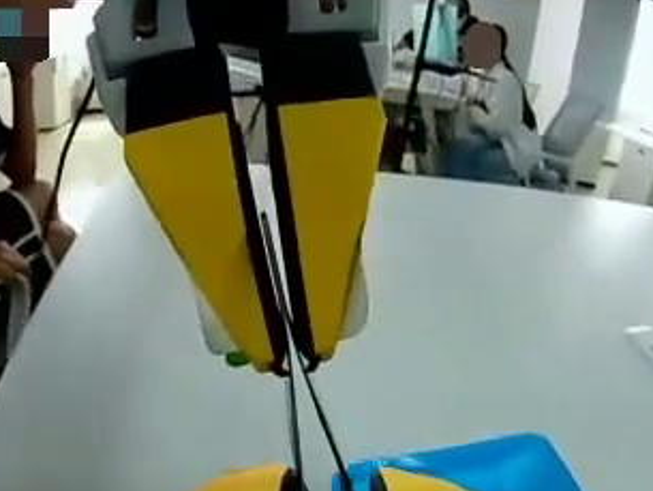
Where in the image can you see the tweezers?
(287, 372)

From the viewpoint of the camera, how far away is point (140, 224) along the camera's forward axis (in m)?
0.492

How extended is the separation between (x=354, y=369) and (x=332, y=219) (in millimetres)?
264

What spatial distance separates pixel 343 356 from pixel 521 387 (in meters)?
0.143

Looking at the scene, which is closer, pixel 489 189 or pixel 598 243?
pixel 598 243

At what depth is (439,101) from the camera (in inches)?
85.75

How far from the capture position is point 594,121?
6.492 ft

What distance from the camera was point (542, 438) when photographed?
8.17 inches

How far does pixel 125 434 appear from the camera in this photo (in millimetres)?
240

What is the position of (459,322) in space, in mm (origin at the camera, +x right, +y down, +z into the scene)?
(119, 69, 392)

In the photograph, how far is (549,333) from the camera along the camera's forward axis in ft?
1.279

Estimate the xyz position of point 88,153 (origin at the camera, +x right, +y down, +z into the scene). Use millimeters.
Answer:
(-1699, -672, 2888)

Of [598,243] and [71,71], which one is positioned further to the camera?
[71,71]

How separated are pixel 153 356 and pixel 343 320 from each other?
0.272 meters

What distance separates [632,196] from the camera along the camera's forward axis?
2.603 m

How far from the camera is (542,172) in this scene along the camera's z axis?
6.723 ft

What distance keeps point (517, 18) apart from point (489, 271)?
4167 mm
